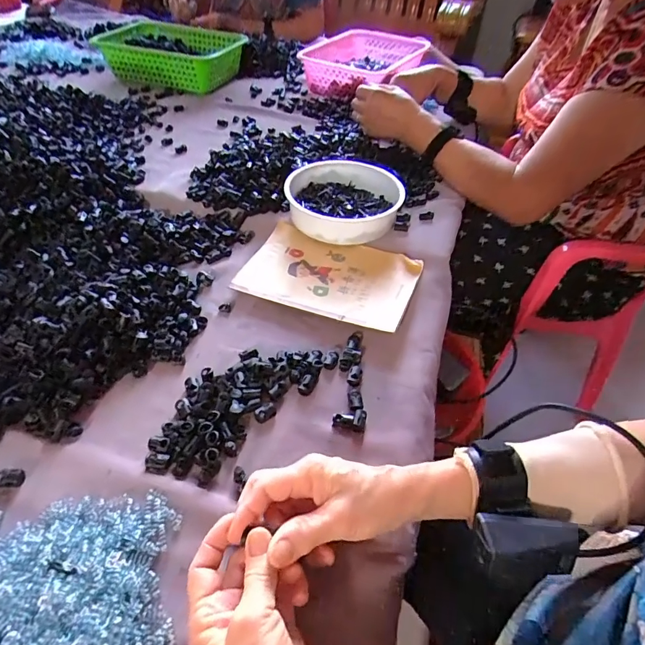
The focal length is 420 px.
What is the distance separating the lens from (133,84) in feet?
3.06

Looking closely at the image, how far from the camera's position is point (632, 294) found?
0.78 meters

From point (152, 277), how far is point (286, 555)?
1.149 feet

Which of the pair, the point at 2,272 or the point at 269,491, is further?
the point at 2,272

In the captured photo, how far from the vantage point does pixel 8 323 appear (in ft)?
1.48

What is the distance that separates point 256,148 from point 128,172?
202 millimetres

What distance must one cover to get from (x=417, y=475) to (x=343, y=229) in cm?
33.4

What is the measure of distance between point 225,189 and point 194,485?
1.395ft

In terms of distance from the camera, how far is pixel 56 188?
56.3 cm

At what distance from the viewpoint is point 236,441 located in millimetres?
380

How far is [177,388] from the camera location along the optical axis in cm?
42.0

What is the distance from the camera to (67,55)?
1032 mm

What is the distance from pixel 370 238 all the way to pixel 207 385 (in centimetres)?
29.4

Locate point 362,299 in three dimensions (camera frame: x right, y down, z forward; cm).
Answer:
(4.7, -2.7, 50.2)

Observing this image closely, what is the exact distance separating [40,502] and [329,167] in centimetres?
54.6

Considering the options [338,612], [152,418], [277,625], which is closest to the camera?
[277,625]

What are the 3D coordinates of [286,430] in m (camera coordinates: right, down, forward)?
(-0.033, 0.101, 0.395)

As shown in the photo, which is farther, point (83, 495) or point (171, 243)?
point (171, 243)

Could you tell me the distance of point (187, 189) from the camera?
0.64 m

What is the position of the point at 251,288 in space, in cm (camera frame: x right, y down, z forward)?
(-8.6, -4.1, 51.3)

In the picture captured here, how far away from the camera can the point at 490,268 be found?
30.40 inches

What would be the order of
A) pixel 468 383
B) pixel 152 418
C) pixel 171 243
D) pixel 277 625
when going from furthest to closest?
pixel 468 383
pixel 171 243
pixel 152 418
pixel 277 625

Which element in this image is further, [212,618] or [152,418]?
[152,418]
